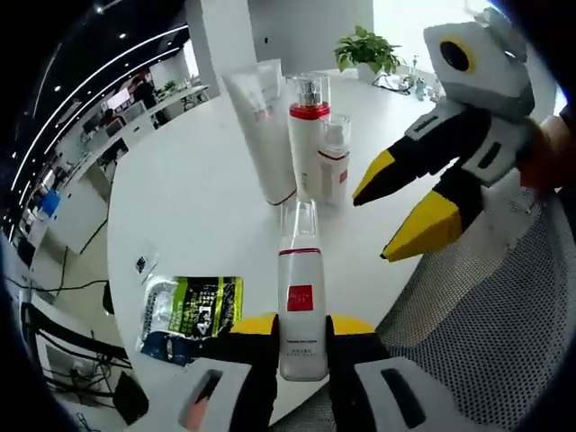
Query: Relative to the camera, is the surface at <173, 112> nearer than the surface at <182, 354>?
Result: No.
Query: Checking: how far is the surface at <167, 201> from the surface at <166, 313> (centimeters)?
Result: They're about 22.4 cm apart.
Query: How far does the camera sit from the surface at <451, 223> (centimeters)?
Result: The depth is 7.2 cm.
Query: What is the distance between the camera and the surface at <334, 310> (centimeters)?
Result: Approximately 17.7 cm.
